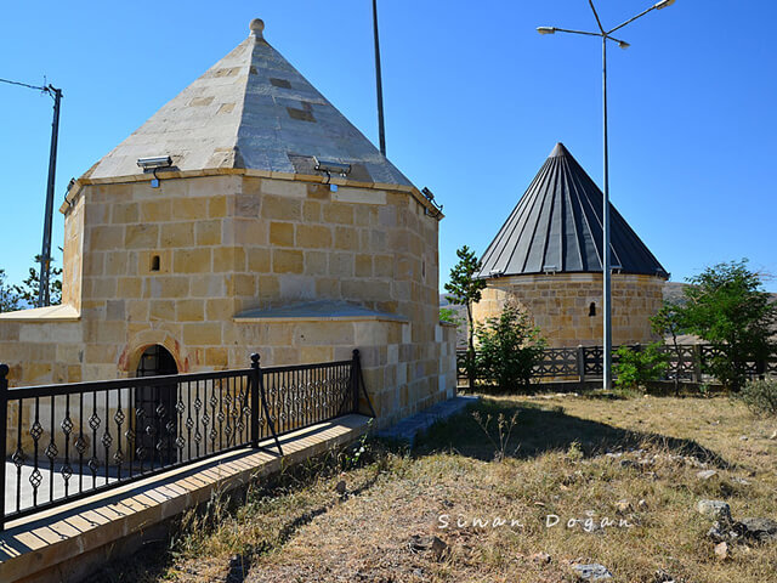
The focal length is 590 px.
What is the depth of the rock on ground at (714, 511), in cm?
489.1
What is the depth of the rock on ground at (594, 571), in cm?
384.6
